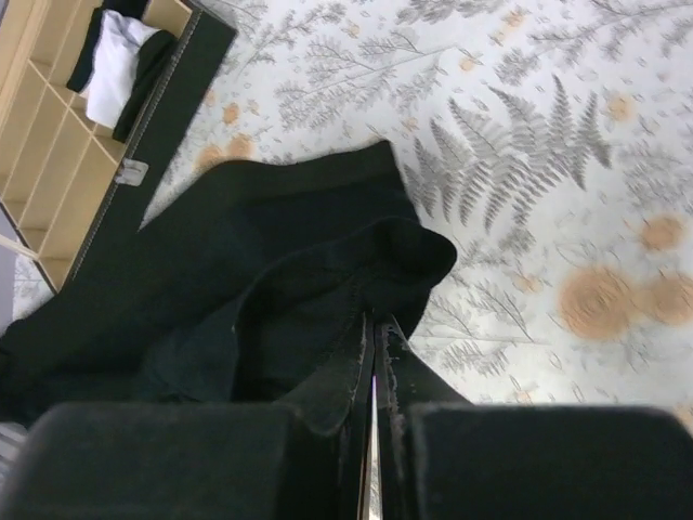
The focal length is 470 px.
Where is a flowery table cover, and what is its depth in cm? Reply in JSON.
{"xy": [607, 127], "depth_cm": 28.9}
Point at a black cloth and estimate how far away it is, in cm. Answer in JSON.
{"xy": [155, 54], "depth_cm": 40.8}
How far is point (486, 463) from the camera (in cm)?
3.2
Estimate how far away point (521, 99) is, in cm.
31.6
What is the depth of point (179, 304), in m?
0.25
